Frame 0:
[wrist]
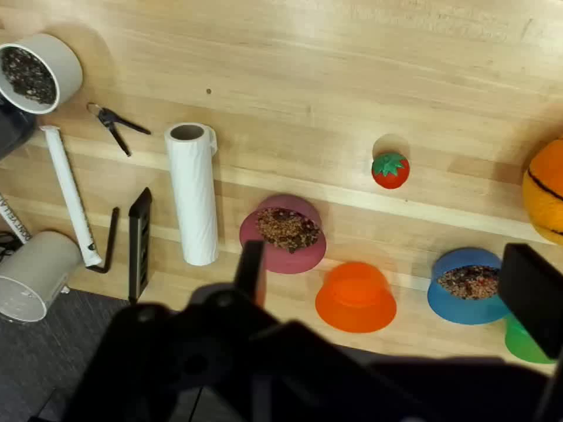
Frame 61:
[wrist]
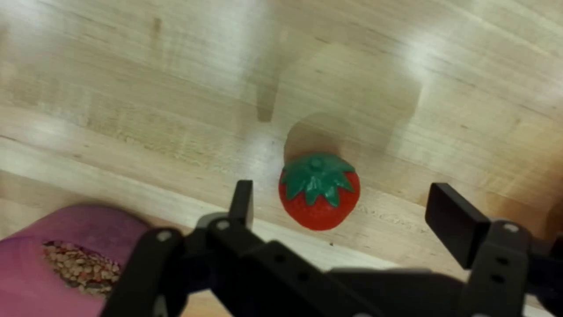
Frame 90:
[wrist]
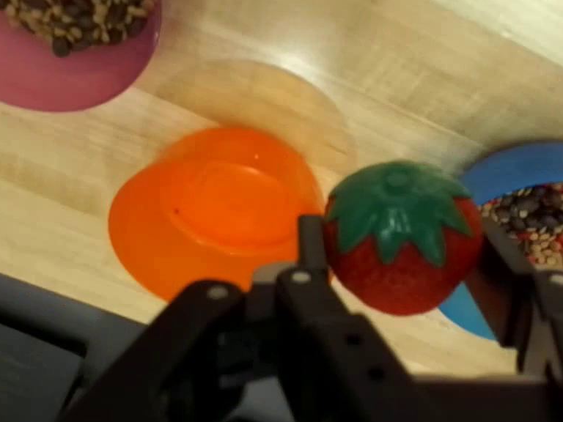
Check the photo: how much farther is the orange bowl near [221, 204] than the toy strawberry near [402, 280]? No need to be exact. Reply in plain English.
The extra depth of the orange bowl near [221, 204] over the toy strawberry near [402, 280] is 19 centimeters.

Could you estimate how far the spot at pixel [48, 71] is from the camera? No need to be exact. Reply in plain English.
Along the camera's viewing axis, the spot at pixel [48, 71] is 25 centimeters out.

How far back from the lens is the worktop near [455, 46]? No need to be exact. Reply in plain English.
The worktop near [455, 46] has a depth from the camera of 24 centimeters.

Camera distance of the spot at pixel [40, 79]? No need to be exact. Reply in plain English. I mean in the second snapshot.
The camera is separated from the spot at pixel [40, 79] by 18 centimeters.

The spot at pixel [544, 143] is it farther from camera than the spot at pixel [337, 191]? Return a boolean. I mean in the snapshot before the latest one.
true

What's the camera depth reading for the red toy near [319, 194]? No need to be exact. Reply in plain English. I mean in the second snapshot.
The red toy near [319, 194] is at a depth of 16 centimeters.

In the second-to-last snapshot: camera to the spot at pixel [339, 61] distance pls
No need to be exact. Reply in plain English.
The scene depth at the spot at pixel [339, 61] is 17 centimeters.

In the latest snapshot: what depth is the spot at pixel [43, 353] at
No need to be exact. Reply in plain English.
Looking through the camera, the spot at pixel [43, 353] is about 214 centimeters away.

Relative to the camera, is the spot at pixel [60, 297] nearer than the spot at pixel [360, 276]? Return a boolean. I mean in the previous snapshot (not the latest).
false

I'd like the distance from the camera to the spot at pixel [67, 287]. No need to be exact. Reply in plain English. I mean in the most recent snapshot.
From the look of it, the spot at pixel [67, 287] is 42 centimeters from the camera.

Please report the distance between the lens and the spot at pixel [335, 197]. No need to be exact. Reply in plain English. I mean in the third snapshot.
The spot at pixel [335, 197] sits 15 centimeters from the camera.

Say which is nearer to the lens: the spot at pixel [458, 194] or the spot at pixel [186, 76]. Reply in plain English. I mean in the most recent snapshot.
Of the spot at pixel [458, 194] and the spot at pixel [186, 76], the one in front from the camera's view is the spot at pixel [458, 194].

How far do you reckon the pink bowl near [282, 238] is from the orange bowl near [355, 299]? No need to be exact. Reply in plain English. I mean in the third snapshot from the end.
Measured in 3D, the distance from the pink bowl near [282, 238] to the orange bowl near [355, 299] is 17 centimeters.

